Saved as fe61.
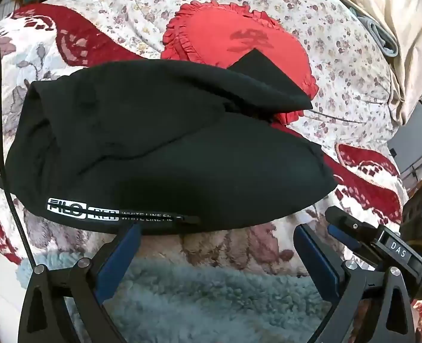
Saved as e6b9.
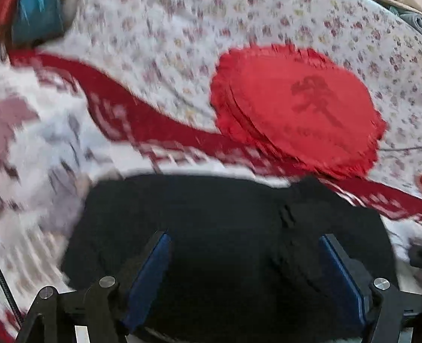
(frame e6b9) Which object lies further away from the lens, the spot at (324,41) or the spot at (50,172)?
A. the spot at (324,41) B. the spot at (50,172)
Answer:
A. the spot at (324,41)
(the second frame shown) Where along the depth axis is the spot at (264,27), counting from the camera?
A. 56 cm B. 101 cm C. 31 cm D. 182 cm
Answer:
A. 56 cm
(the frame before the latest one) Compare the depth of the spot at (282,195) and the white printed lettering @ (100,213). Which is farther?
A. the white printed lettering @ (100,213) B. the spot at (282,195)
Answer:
B. the spot at (282,195)
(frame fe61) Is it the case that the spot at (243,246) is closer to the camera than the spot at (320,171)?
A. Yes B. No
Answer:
A. Yes
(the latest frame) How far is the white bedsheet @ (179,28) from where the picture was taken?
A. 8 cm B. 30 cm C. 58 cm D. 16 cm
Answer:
C. 58 cm
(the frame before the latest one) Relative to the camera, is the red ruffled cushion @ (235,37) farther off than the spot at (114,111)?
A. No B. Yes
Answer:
B. Yes
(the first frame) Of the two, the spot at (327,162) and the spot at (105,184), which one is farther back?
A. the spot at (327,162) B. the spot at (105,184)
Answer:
A. the spot at (327,162)
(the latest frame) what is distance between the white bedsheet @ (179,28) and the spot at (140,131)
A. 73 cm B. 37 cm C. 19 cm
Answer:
B. 37 cm
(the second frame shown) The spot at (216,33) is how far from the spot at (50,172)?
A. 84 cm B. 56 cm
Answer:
B. 56 cm
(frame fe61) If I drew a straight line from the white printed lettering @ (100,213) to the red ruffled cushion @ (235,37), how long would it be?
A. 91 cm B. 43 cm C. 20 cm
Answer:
B. 43 cm
